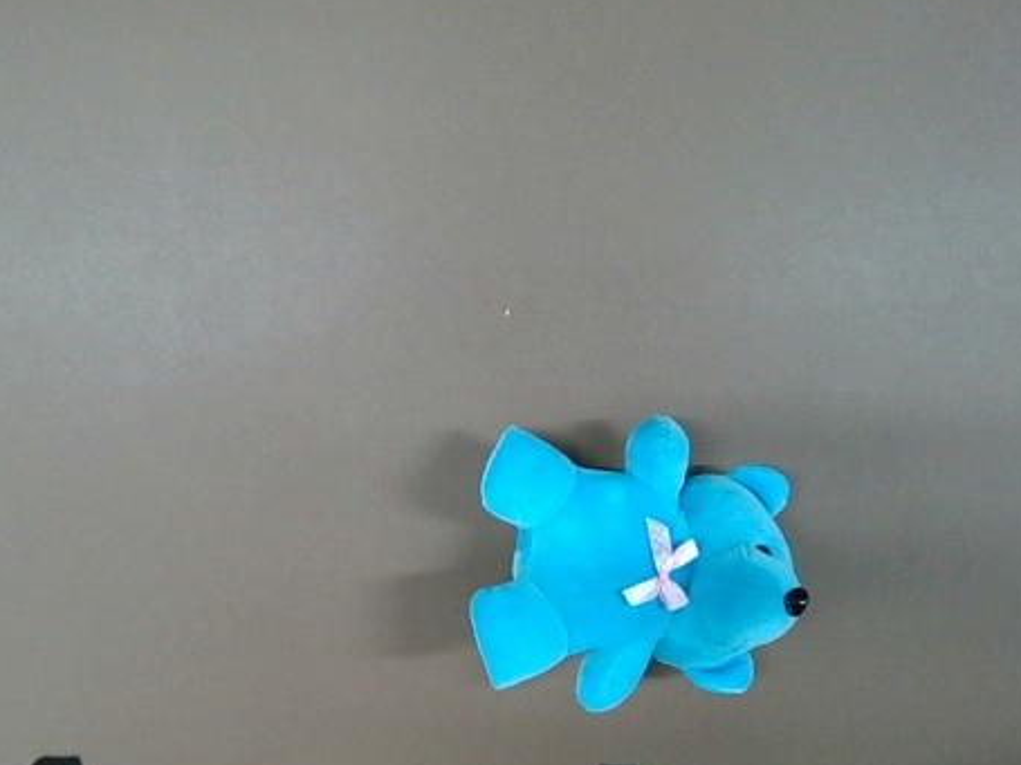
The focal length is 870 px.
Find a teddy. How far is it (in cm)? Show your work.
Pixel: (654, 559)
Edge pixels: (511, 572), (789, 550)
Span in the image = sqrt((789 - 511)^2 + (572 - 550)^2) = 279 px
Actual span: about 16.6 cm
Distance = focal length * actual span / span in the image = 870 * 16.6 / 279 = 51.8 cm
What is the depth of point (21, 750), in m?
0.621
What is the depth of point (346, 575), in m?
0.560
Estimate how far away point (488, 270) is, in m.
0.521
